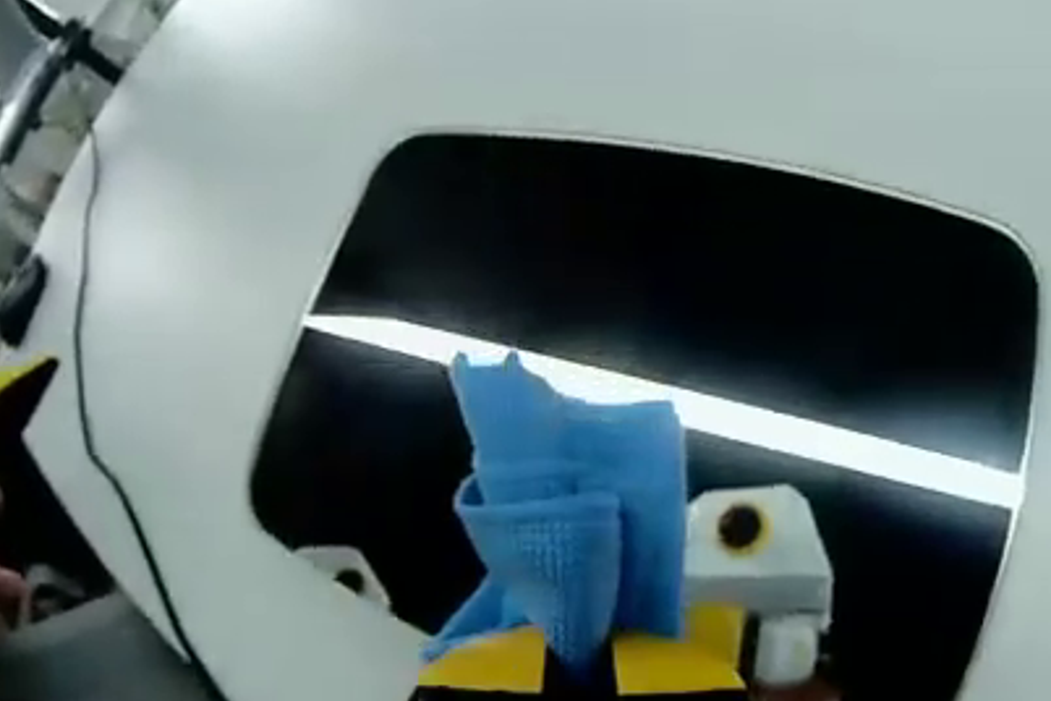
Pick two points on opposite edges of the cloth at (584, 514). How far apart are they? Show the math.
Actual size ≈ 4.4 cm
Edges: (456, 505), (683, 521)
Size in pixels = √((683 − 456)² + (521 − 505)²) = 228 px
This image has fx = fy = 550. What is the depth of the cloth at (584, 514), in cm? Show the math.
Distance from the camera = focal length × actual size ÷ size in pixels = 550 × 4.4 ÷ 228 = 10.6 cm
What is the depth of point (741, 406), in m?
0.134
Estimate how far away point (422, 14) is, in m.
0.232
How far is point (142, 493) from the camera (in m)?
0.212
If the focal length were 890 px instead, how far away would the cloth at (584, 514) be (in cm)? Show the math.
Distance from the camera = focal length × actual size ÷ size in pixels = 890 × 4.4 ÷ 228 = 17.2 cm
